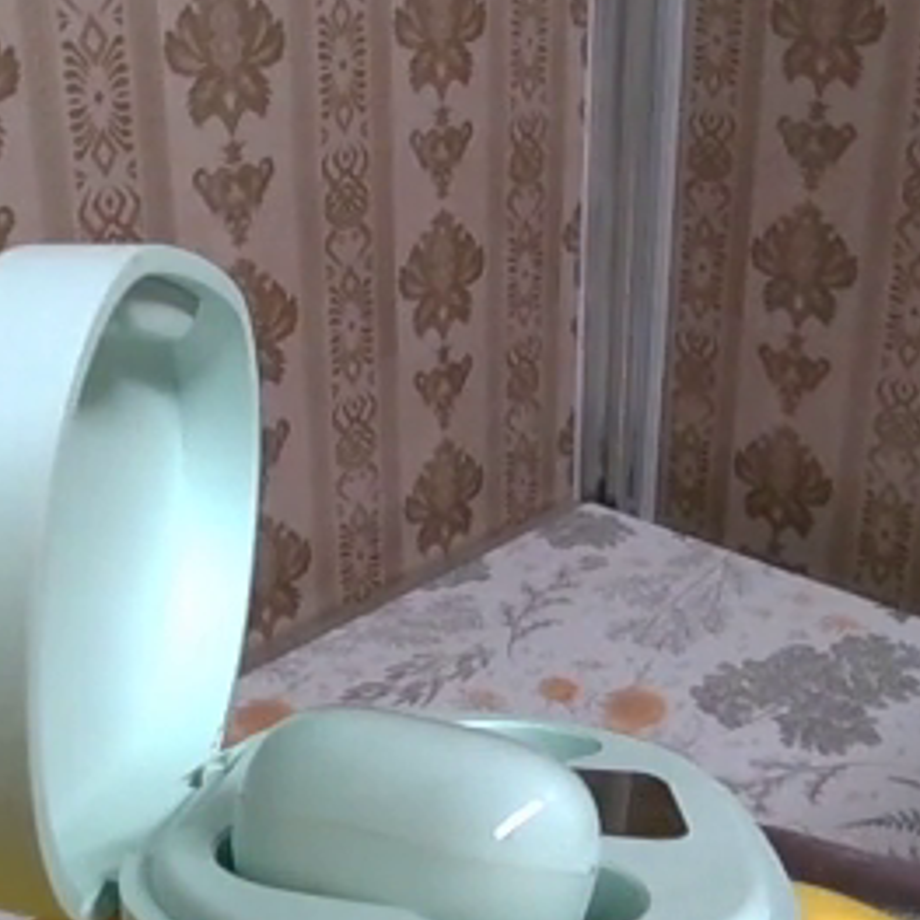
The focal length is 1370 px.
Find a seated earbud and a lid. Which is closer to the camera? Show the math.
Seated earbud: at (442, 823), depth ≈ 7.1 cm
Lid: at (124, 536), depth ≈ 10.1 cm
Comparison: 7.1 < 10.1
Closer to the camera: seated earbud
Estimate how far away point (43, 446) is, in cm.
6.3
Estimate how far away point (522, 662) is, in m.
0.689
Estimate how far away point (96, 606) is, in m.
0.097
